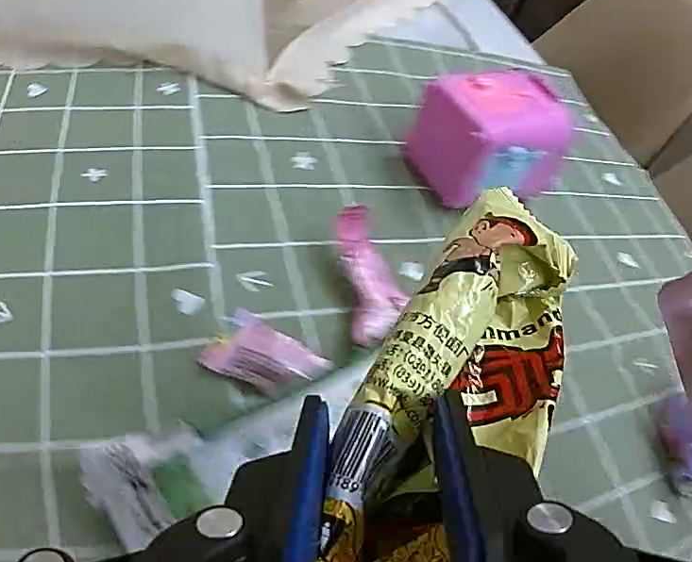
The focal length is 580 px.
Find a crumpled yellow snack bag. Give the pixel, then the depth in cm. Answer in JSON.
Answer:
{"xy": [458, 350], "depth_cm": 12.9}

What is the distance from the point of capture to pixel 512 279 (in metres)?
0.143

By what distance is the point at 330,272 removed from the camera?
1.078ft

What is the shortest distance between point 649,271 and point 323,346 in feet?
0.958

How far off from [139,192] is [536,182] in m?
0.271

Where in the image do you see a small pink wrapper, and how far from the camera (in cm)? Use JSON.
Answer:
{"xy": [261, 354], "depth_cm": 26.7}

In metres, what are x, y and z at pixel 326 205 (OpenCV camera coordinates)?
(-0.013, -0.048, 0.362)

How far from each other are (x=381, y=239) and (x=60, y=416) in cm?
21.3

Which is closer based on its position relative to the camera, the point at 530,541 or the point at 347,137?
the point at 530,541

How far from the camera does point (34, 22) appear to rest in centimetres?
35.5

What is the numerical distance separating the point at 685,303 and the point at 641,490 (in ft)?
0.505

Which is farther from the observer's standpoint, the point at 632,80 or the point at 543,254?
the point at 632,80

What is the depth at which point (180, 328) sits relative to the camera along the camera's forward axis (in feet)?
0.915

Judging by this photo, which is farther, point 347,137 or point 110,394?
point 347,137

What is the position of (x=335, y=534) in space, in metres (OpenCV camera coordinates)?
(-0.002, 0.047, 0.102)

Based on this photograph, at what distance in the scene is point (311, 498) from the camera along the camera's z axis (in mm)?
91

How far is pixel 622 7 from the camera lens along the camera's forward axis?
3.270 ft

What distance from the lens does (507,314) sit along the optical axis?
0.141 meters

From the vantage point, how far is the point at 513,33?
2.148 ft
